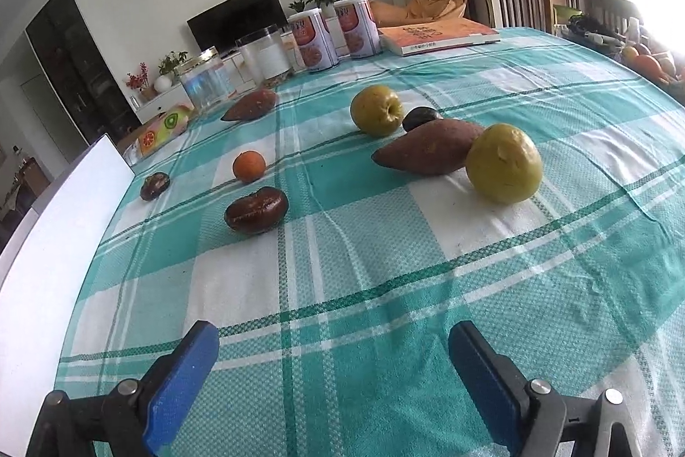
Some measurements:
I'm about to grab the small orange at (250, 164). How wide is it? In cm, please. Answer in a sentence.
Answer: Measured across, the small orange at (250, 164) comes to 3 cm.
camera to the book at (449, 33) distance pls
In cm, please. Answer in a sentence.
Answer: Looking through the camera, the book at (449, 33) is about 41 cm away.
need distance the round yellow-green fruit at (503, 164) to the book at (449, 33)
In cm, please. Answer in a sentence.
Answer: As the crow flies, the round yellow-green fruit at (503, 164) to the book at (449, 33) is 44 cm.
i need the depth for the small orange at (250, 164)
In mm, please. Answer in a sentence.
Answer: In this image, the depth of the small orange at (250, 164) is roughly 269 mm.
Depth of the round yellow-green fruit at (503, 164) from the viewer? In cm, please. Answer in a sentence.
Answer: The depth of the round yellow-green fruit at (503, 164) is 15 cm.
